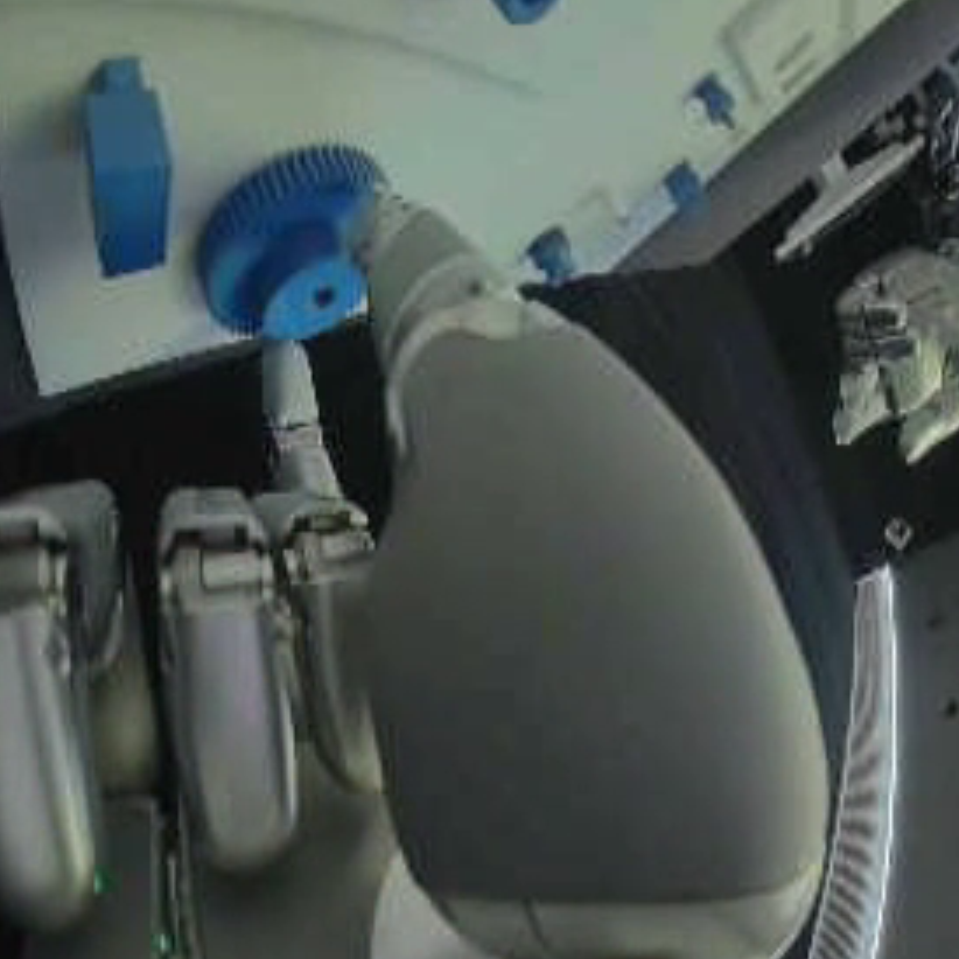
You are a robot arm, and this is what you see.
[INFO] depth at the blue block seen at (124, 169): 6.0 centimetres
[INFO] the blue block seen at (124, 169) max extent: 3.2 centimetres
